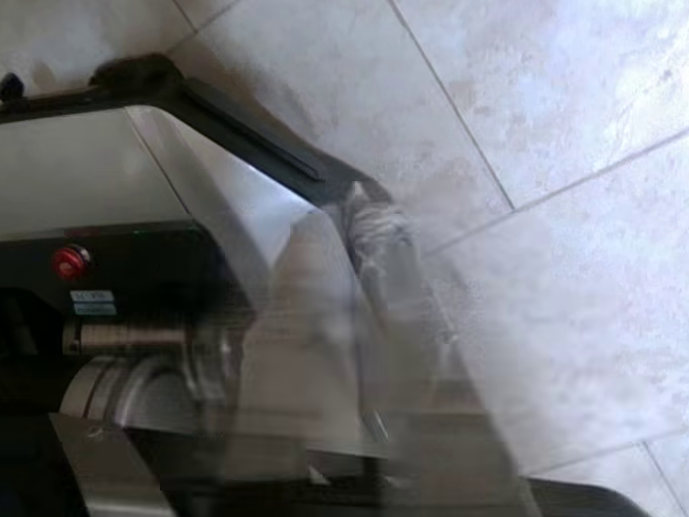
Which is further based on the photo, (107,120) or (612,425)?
(612,425)

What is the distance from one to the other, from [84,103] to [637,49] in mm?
469

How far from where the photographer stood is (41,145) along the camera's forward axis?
0.476m

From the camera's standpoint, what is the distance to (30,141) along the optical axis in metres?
0.477

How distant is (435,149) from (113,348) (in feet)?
1.206

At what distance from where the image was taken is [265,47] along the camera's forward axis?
0.660 metres

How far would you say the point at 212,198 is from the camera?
0.465m

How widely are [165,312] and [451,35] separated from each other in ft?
1.192

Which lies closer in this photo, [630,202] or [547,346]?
[630,202]

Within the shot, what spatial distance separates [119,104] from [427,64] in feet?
1.022

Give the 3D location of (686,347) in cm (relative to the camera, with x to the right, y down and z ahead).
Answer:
(36.0, 9.4, 72.2)

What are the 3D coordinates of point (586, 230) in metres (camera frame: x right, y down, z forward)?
(0.243, -0.028, 0.683)

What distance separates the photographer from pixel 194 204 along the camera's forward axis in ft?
1.543

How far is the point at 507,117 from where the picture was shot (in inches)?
25.41

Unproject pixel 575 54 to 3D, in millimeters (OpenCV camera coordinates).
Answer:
(207, -184, 606)

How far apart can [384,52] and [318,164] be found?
19.1cm

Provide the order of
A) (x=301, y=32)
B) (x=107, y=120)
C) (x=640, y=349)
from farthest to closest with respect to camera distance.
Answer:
1. (x=640, y=349)
2. (x=301, y=32)
3. (x=107, y=120)

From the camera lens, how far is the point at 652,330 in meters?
0.719

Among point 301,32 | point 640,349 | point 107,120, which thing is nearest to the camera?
point 107,120

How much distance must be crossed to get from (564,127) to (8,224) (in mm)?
507

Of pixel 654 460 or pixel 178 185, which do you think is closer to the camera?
pixel 178 185

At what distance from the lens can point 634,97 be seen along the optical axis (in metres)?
0.615

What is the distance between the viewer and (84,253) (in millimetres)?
517
